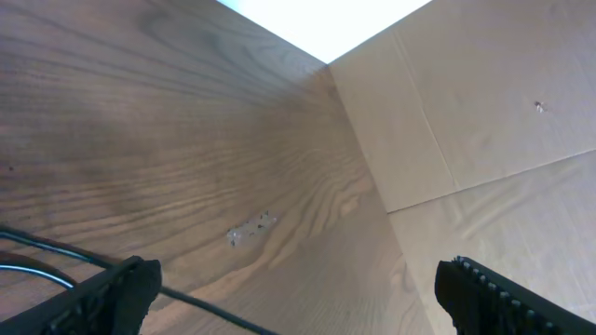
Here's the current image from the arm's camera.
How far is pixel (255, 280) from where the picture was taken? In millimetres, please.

I'd say 288 millimetres.

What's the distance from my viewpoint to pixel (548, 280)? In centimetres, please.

Depth: 61.5 centimetres.

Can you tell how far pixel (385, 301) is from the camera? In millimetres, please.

Roughly 544 millimetres.

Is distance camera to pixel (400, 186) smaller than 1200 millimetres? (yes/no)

Yes

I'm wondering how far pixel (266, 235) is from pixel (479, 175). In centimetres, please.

Estimated: 54.2 centimetres.

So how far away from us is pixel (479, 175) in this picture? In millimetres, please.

It's roughly 656 millimetres from the lens.

